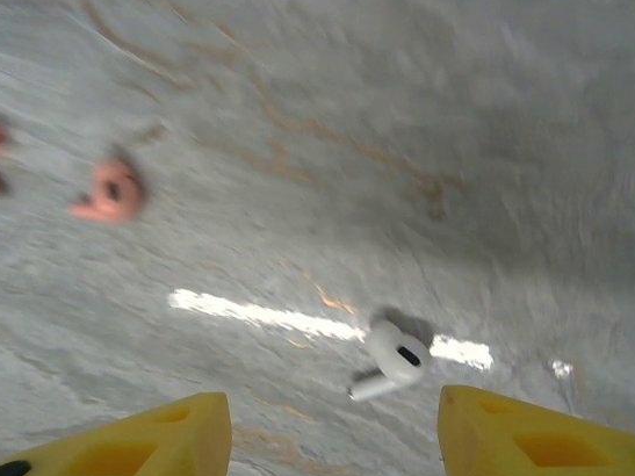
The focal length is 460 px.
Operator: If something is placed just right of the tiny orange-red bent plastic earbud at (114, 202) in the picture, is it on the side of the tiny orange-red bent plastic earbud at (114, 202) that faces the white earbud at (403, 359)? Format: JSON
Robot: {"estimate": "yes"}
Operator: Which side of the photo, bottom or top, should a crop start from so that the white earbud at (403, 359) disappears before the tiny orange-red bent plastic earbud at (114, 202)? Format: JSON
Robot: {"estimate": "bottom"}
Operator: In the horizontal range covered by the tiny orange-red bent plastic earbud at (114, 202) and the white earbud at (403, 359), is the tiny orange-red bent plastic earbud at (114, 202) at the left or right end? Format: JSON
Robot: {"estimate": "left"}
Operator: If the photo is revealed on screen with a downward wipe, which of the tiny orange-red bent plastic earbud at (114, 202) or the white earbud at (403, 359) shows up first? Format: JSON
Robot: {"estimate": "the tiny orange-red bent plastic earbud"}
